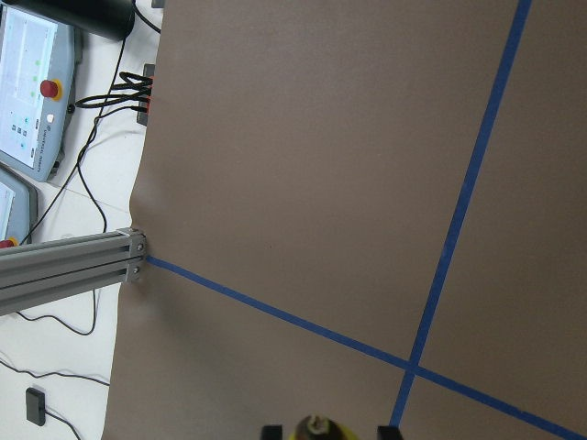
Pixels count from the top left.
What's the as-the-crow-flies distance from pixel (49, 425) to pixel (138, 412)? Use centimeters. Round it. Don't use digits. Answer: forty-three centimetres
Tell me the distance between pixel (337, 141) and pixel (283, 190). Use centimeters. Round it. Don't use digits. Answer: eight centimetres
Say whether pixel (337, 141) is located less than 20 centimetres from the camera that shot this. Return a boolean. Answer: false
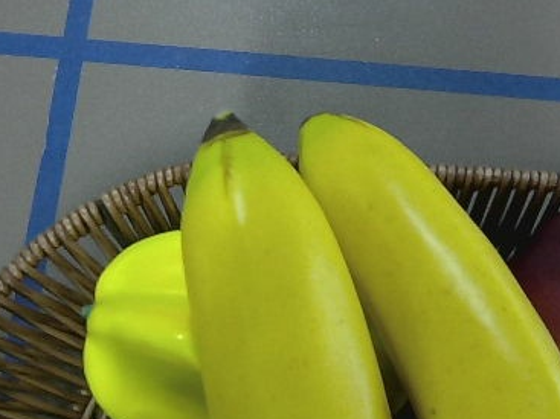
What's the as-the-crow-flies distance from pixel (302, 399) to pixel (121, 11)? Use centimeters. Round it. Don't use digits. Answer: twenty-one centimetres
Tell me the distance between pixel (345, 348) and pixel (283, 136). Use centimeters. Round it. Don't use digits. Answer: sixteen centimetres
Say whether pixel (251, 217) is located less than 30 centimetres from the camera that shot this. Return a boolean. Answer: true
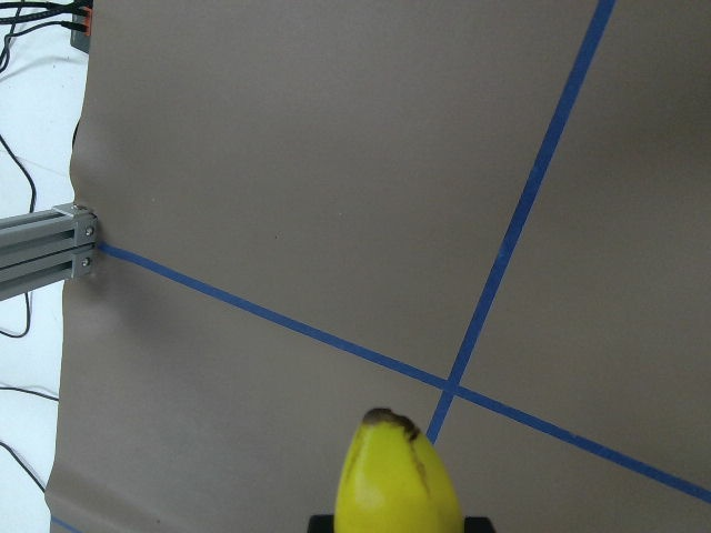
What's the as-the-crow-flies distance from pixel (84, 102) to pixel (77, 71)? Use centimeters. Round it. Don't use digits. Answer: sixteen centimetres
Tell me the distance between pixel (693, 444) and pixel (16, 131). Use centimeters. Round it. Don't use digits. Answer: seventy-nine centimetres
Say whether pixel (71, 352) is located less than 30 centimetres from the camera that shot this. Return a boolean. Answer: false
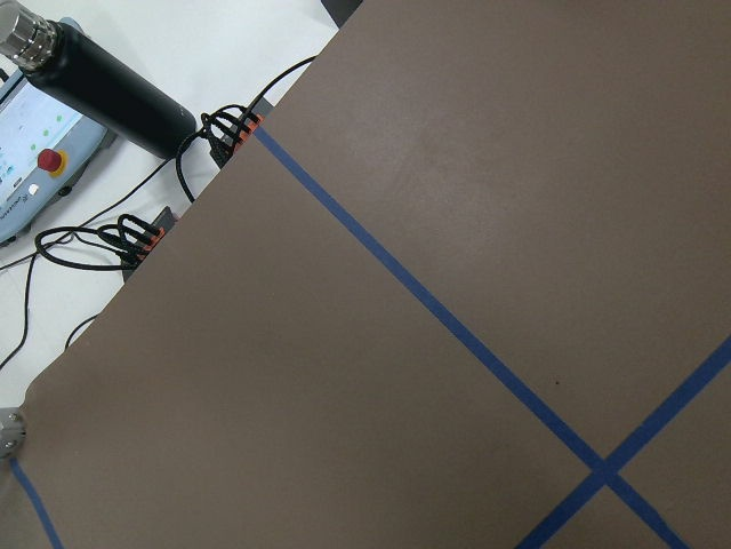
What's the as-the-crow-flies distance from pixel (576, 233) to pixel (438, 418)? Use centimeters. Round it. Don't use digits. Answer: sixteen centimetres
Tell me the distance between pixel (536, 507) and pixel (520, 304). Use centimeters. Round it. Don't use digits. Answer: thirteen centimetres
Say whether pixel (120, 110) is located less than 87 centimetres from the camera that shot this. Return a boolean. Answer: true
